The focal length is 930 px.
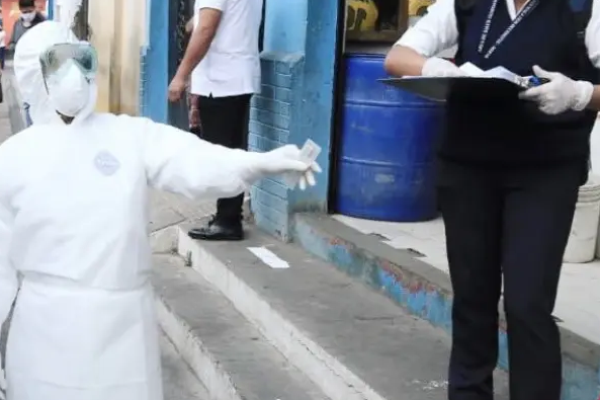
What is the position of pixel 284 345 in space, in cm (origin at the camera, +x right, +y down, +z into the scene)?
(-7, 63, 405)

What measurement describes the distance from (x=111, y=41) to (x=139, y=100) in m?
1.93

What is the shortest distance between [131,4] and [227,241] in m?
6.31

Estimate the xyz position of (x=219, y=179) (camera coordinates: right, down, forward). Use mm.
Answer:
(-214, -53, 2461)

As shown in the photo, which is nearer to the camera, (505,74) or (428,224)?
(505,74)

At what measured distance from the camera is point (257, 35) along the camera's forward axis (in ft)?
18.3

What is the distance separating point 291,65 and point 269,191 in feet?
2.57

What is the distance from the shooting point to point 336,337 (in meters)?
3.82

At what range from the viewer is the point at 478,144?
8.56ft

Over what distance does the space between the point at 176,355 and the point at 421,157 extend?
1.92 metres

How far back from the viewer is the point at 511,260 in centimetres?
259

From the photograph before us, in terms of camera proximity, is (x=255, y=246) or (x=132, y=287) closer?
(x=132, y=287)

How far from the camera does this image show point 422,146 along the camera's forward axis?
552cm

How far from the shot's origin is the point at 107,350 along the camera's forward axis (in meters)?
2.40

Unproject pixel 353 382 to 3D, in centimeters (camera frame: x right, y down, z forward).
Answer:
(19, 66, 342)

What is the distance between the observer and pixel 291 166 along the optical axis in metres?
2.41

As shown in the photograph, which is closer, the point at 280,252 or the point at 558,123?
the point at 558,123

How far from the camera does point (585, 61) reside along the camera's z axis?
101 inches

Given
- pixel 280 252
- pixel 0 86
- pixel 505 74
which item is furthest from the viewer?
pixel 0 86

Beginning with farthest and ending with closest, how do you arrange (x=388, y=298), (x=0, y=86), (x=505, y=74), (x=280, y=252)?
(x=0, y=86) → (x=280, y=252) → (x=388, y=298) → (x=505, y=74)

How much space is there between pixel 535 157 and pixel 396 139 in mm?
2953

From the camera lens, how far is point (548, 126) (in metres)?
2.52

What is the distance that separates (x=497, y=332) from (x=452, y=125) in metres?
0.64
